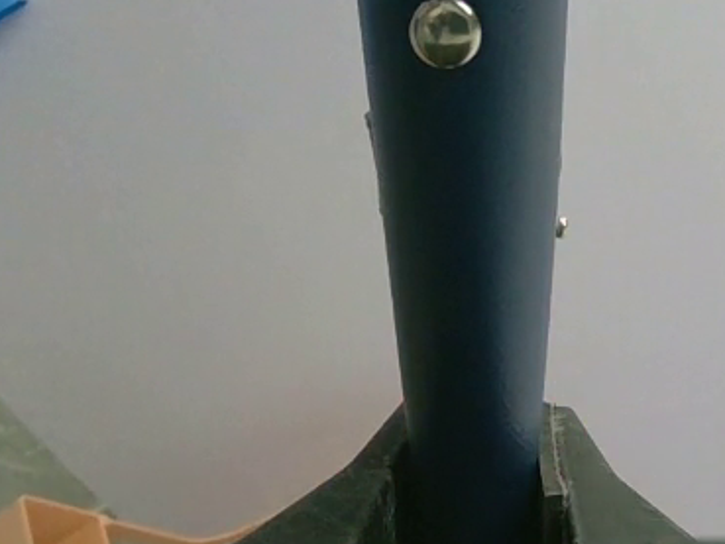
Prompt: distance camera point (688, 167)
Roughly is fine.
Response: 665 mm

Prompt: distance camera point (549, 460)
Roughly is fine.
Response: 108 mm

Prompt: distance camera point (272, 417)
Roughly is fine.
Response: 747 mm

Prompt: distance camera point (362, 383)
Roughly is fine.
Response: 742 mm

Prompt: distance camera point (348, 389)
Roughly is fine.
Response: 742 mm

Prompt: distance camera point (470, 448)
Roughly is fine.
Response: 104 mm

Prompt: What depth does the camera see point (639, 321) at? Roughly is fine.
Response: 703 mm

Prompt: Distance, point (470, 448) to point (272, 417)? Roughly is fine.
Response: 657 mm

